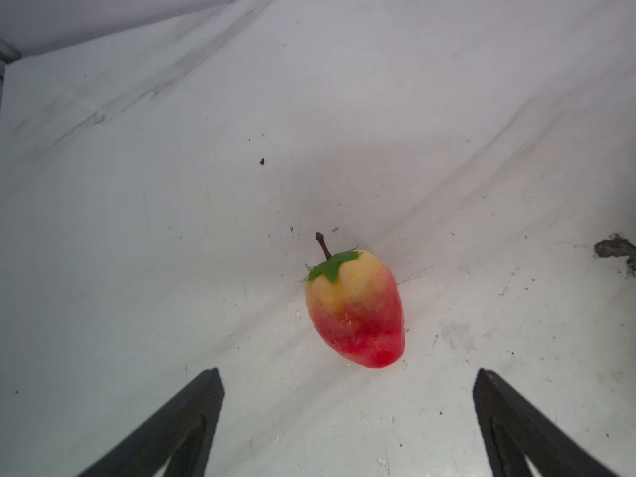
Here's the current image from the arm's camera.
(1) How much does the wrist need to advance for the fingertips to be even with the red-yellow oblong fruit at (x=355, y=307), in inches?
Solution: 2.2
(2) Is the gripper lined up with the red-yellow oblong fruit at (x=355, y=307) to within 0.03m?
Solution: Yes
